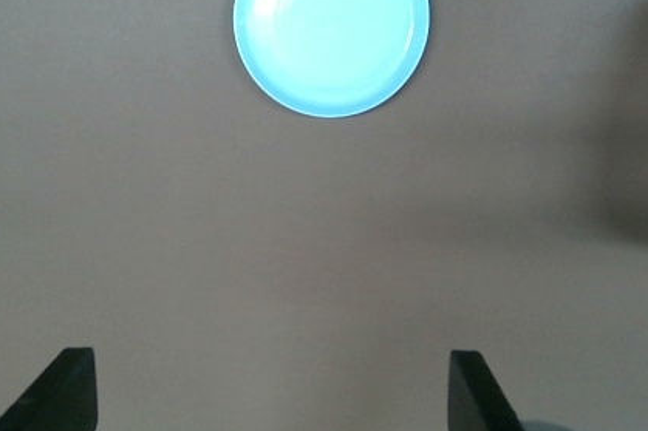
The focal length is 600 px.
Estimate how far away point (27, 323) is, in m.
0.663
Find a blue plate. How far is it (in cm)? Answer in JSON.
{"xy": [330, 13], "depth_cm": 57.7}
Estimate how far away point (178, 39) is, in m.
0.596
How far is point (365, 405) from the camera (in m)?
0.655
